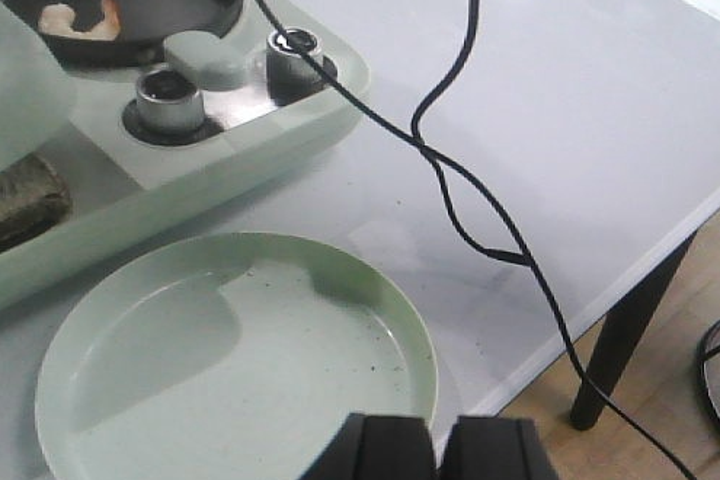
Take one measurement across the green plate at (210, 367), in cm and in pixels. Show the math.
Actual span ≈ 18.4 cm
Edge pixels: (56, 474), (386, 278)
Span in pixels = √((386 - 56)² + (474 - 278)²) = 384 px
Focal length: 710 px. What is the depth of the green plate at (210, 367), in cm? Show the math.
Distance from the camera = focal length · actual span / span in pixels = 710 · 18.4 / 384 = 34.0 cm
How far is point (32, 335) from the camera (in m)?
0.365
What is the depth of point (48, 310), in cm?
37.5
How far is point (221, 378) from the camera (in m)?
0.362
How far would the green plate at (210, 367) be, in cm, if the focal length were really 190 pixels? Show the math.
Distance from the camera = focal length · actual span / span in pixels = 190 · 18.4 / 384 = 9.1 cm
